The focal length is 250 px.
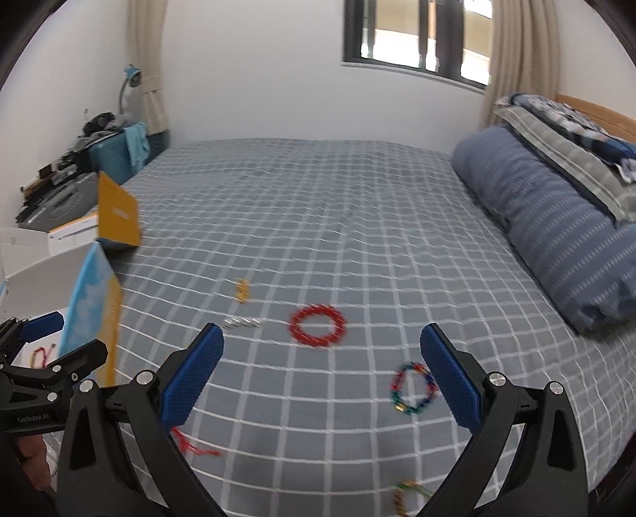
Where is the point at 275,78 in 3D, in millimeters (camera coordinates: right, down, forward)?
(-232, -843, 901)

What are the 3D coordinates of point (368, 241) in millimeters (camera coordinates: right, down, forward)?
(95, -36, 521)

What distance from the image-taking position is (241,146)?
1002mm

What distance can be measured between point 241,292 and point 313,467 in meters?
0.28

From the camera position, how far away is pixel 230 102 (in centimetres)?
97.3

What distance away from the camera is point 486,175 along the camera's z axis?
24.84 inches

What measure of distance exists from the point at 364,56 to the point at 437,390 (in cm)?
127.6

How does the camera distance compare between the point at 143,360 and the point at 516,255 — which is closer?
the point at 143,360

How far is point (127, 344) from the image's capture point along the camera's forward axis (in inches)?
10.23

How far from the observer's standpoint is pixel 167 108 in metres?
0.97

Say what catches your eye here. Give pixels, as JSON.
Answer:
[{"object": "multicoloured bead bracelet", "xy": [413, 387]}]

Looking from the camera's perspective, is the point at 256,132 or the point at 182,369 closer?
the point at 182,369

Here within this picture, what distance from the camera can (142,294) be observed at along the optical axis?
342 millimetres

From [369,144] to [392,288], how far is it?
2.732ft

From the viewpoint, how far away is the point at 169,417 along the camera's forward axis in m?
0.05

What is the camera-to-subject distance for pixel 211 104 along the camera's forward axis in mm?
975

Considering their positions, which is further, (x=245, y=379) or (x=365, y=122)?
(x=365, y=122)

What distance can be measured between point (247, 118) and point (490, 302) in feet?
4.03
